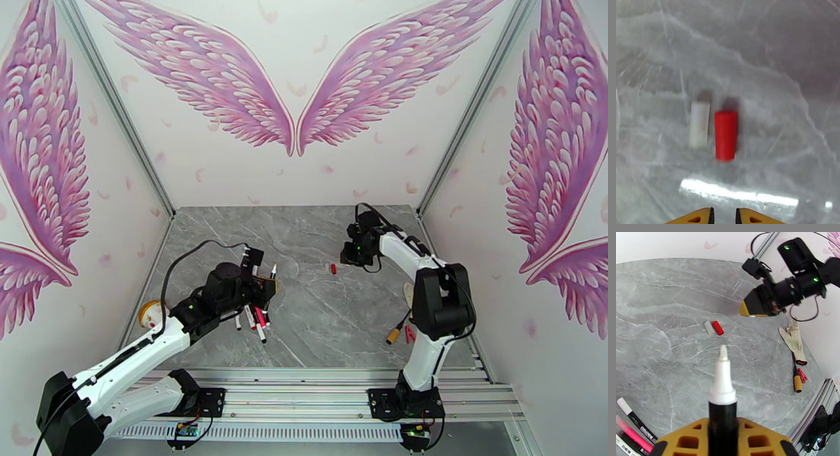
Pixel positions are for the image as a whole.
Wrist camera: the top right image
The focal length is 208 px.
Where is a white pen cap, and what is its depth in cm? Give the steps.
Pixel: (699, 124)
Edges: (697, 148), (700, 101)
Size in pixels = sqrt((700 - 697)^2 + (148 - 101)^2) = 47 px
Physical size ≈ 4.0 cm
Distance = focal length * physical size / size in pixels = 208 * 4.0 / 47 = 17.7 cm
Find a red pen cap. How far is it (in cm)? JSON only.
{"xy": [726, 135], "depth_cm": 15.7}
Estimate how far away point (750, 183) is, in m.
0.171
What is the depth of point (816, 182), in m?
0.149
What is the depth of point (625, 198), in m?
0.246
